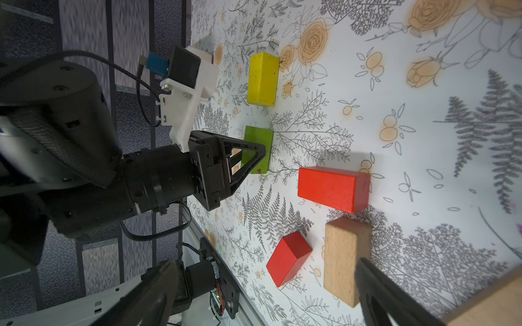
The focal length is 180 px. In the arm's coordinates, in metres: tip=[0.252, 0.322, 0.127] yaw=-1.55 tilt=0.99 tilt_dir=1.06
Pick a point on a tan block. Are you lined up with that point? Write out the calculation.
Tan block: at (348, 234)
Spot straight below the gripper: (355, 227)
Gap right in the picture ≈ -0.001 m
Gap up in the picture ≈ -0.005 m
Picture right, in the arm's axes = (cos(yaw), sin(yaw)) = (cos(-1.55), sin(-1.55)) = (0.021, -1.000)
Picture up, in the arm's axes = (-sin(yaw), cos(yaw)) = (1.000, 0.021)
Move = gap right × picture right + gap up × picture up = -0.001 × (0.021, -1.000) + (-0.005) × (1.000, 0.021) = (-0.005, 0.001) m
New position = tip + move = (0.252, 0.322) + (-0.005, 0.001) = (0.247, 0.323) m
Length of the move = √((-0.005)² + 0.001²) = 0.005 m
Lined up (within 0.02 m)? 0.005 < 0.02, so yes
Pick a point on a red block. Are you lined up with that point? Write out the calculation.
Red block: at (338, 188)
Spot straight below the gripper: (355, 227)
Gap right in the picture ≈ -0.011 m
Gap up in the picture ≈ 0.030 m
Picture right, in the arm's axes = (cos(yaw), sin(yaw)) = (cos(-1.55), sin(-1.55)) = (0.021, -1.000)
Picture up, in the arm's axes = (-sin(yaw), cos(yaw)) = (1.000, 0.021)
Move = gap right × picture right + gap up × picture up = -0.011 × (0.021, -1.000) + 0.030 × (1.000, 0.021) = (0.030, 0.012) m
New position = tip + move = (0.252, 0.322) + (0.030, 0.012) = (0.282, 0.334) m
Length of the move = √(0.030² + 0.012²) = 0.032 m
Lined up (within 0.02 m)? 0.032 ≥ 0.02, so no
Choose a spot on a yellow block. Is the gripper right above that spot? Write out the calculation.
Yellow block: at (263, 75)
Spot straight below the gripper: (355, 227)
Gap right in the picture ≈ -0.117 m
Gap up in the picture ≈ 0.155 m
Picture right, in the arm's axes = (cos(yaw), sin(yaw)) = (cos(-1.55), sin(-1.55)) = (0.021, -1.000)
Picture up, in the arm's axes = (-sin(yaw), cos(yaw)) = (1.000, 0.021)
Move = gap right × picture right + gap up × picture up = -0.117 × (0.021, -1.000) + 0.155 × (1.000, 0.021) = (0.153, 0.120) m
New position = tip + move = (0.252, 0.322) + (0.153, 0.120) = (0.405, 0.442) m
Length of the move = √(0.153² + 0.120²) = 0.194 m
Lined up (within 0.02 m)? 0.194 ≥ 0.02, so no
